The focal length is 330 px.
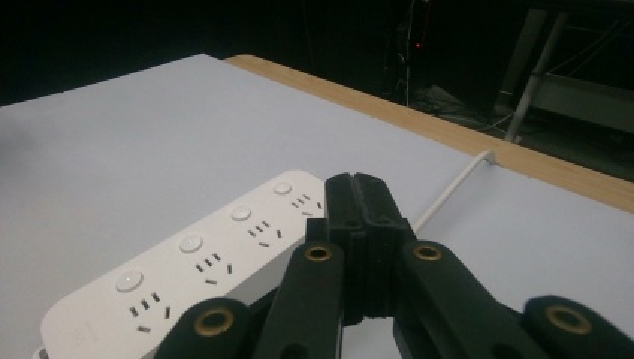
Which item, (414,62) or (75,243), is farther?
(414,62)

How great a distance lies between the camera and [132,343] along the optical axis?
0.569 feet

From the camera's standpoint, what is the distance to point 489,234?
0.926ft

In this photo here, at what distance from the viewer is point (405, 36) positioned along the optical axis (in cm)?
187.6

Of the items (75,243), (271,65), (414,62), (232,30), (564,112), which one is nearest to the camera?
(75,243)

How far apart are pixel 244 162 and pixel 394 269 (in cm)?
30.3

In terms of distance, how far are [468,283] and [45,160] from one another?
17.31 inches

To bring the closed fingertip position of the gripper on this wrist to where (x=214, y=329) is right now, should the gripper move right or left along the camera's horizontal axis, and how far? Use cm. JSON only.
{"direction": "left", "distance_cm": 2.6}

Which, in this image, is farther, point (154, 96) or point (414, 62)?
point (414, 62)

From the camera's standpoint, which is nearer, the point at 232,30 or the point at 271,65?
the point at 271,65

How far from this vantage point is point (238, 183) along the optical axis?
0.331 metres

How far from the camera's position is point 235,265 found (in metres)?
0.216

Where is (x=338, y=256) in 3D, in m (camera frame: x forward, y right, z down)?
(0.070, 0.005, 0.017)

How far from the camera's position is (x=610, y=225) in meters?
0.295

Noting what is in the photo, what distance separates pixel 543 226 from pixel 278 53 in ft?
4.423

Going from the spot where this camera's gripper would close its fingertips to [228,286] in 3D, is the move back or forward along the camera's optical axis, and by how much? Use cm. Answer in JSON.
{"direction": "forward", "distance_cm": 9.1}

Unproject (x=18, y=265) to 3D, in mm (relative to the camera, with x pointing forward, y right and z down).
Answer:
(246, -226, 66)

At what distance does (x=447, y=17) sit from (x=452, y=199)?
187.3cm

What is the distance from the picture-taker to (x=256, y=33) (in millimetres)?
1279

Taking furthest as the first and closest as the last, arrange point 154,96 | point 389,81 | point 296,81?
point 389,81, point 296,81, point 154,96

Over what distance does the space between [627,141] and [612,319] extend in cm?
179.8

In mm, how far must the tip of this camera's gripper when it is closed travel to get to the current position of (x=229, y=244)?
142

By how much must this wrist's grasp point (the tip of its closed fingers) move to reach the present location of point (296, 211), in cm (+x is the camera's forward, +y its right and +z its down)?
(14.4, -2.4, 1.9)

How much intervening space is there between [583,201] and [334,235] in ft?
1.166

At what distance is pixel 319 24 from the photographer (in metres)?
1.611

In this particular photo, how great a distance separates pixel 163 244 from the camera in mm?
227

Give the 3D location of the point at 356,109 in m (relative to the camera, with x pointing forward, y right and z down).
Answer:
(0.505, 0.062, -0.107)
